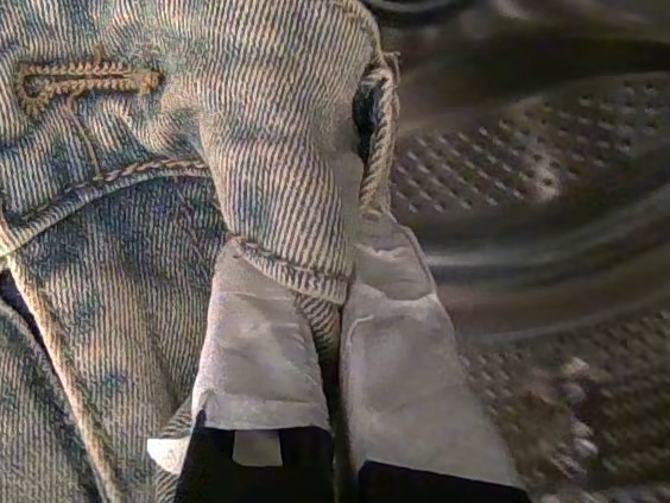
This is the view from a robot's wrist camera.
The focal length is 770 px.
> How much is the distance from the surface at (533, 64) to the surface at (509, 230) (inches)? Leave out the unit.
4.6
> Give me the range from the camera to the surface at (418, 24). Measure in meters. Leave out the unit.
0.478
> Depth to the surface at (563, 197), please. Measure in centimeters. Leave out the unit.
54.5
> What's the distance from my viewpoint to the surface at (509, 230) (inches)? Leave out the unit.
22.0
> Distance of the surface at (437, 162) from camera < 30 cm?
no
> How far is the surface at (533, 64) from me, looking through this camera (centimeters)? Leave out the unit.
50.8
